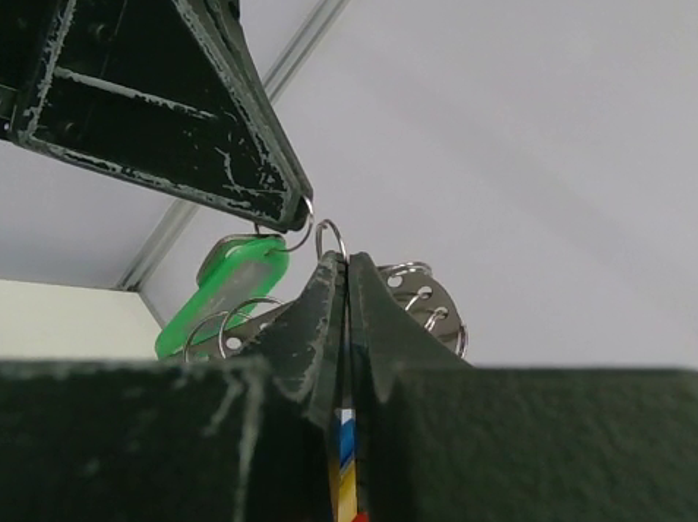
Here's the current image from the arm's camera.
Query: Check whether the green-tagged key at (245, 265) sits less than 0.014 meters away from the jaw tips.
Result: no
